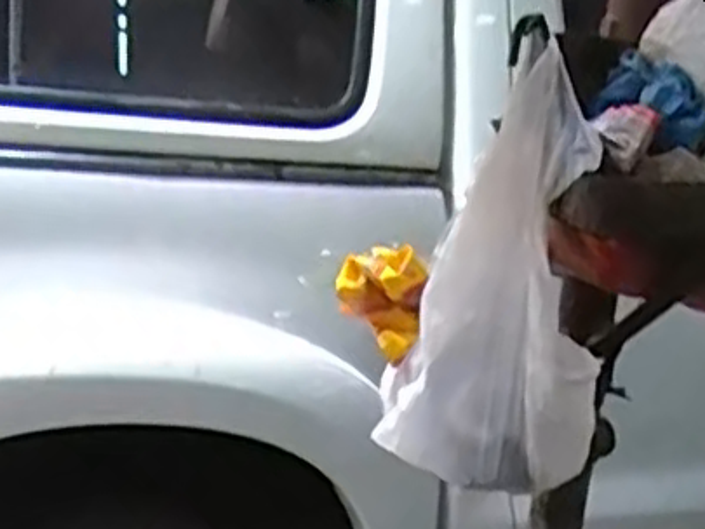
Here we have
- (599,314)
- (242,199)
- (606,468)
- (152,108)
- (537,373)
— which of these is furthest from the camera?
(606,468)

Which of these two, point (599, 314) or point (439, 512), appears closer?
point (599, 314)

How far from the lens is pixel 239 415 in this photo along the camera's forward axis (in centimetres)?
154.7

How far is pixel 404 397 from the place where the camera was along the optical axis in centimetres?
92.0

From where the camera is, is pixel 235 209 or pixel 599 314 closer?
pixel 599 314

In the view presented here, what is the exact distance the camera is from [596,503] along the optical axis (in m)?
2.246

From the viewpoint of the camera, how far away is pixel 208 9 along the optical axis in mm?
2660

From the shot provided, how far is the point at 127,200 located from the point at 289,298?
1.232ft

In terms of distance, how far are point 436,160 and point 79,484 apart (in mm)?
753

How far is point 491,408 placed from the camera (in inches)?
35.49

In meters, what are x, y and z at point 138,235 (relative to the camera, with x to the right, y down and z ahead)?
(-0.362, -0.049, 1.688)

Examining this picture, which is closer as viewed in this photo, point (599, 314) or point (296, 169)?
point (599, 314)

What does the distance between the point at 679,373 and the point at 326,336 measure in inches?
30.57

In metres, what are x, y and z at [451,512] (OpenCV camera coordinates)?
(0.169, 0.423, 1.723)

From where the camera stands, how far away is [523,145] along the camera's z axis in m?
0.870

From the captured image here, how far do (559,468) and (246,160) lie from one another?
2.570 ft

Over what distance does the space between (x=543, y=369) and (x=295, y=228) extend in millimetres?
891

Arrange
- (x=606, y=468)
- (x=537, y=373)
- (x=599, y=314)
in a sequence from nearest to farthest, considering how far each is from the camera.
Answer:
(x=537, y=373) < (x=599, y=314) < (x=606, y=468)

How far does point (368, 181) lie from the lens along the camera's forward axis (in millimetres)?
1614

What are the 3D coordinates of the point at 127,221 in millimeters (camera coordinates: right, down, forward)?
(-373, -71, 1656)

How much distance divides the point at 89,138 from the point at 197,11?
1.336m

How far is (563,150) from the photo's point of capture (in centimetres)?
83.8

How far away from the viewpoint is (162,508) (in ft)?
5.360
